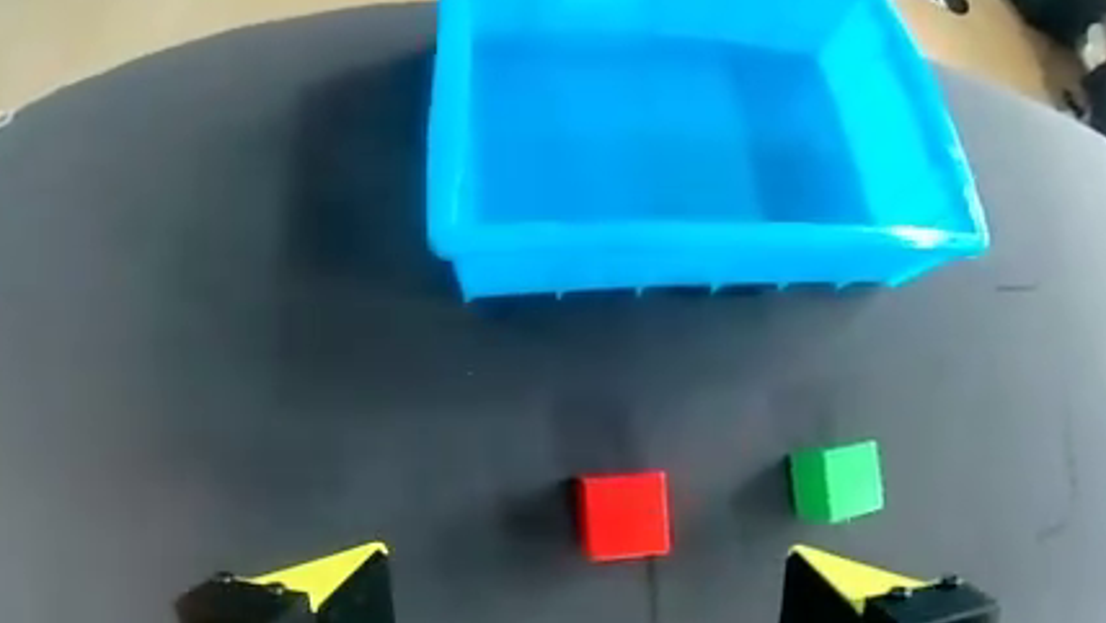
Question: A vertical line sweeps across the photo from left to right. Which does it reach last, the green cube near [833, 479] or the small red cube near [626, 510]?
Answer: the green cube

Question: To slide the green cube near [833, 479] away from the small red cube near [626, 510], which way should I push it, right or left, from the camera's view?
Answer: right

